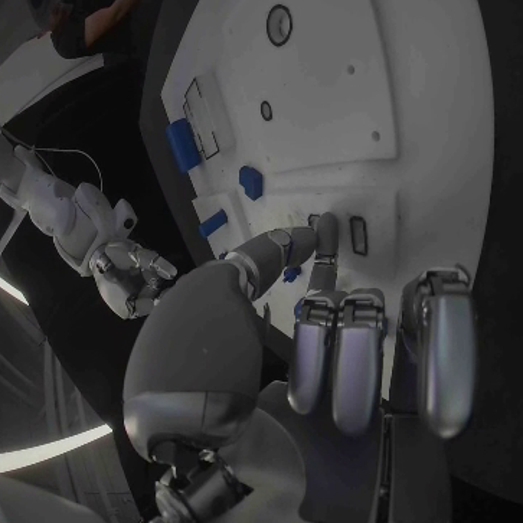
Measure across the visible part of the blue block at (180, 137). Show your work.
Physical size ≈ 5.8 cm
Opposite edges: (175, 121), (191, 167)
Apparent size = √((191 − 175)² + (167 − 121)²) = 49 px
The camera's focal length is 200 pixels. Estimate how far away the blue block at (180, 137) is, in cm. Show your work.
Distance = focal length × physical size / apparent size = 200 × 5.8 / 49 = 23.7 cm
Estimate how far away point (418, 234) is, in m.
0.101
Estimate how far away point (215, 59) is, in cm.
13.9
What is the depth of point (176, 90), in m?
0.210
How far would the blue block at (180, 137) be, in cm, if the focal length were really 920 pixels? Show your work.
Distance = focal length × physical size / apparent size = 920 × 5.8 / 49 = 108.9 cm
